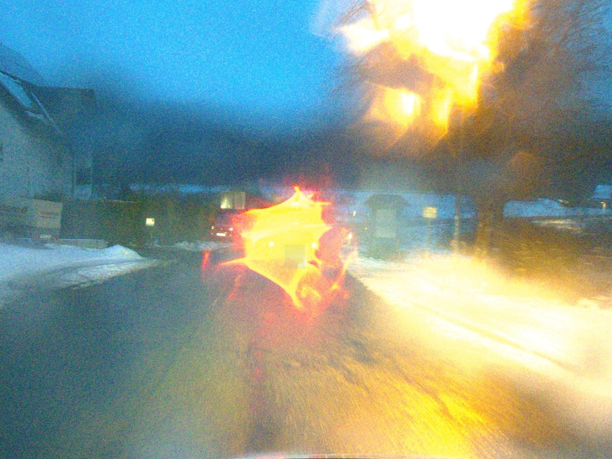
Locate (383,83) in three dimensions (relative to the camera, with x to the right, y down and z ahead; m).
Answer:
(2.20, -3.95, 17.43)

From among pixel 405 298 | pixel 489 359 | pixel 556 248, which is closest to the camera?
pixel 489 359

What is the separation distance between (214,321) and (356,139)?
10.0 m

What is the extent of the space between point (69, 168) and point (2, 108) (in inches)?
193

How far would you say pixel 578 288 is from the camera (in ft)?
36.4

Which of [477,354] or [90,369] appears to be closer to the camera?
[90,369]

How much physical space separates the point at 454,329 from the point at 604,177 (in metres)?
12.0

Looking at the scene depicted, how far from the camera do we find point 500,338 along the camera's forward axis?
328 inches

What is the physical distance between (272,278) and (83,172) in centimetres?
2250

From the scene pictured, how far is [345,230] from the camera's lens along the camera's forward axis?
43.4m

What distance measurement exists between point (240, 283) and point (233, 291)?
2.10m

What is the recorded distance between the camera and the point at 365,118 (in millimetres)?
18829

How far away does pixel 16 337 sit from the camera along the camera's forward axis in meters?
8.53

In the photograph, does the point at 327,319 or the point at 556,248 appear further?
the point at 556,248

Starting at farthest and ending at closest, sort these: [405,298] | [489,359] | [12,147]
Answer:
1. [12,147]
2. [405,298]
3. [489,359]

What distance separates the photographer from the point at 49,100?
36383 mm

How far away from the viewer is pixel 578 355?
704 cm

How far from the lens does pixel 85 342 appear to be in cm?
832

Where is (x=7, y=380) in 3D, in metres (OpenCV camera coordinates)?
(-3.01, 1.45, 6.33)

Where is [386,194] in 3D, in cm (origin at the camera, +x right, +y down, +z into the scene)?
(365, -154, 2799)

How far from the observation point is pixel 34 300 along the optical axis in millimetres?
11959

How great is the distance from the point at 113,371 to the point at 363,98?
12489mm

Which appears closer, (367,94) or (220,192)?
(367,94)
